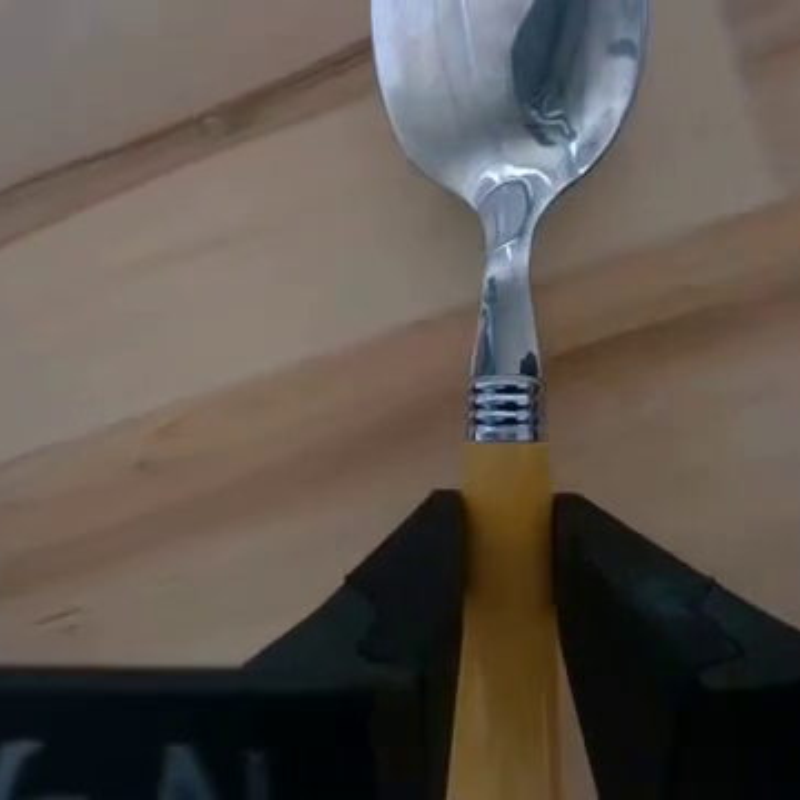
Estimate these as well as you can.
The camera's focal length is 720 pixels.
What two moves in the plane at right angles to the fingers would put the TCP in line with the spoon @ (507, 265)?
left by 1 millimetre, up by 39 millimetres
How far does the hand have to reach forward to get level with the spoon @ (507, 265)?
about 9 millimetres
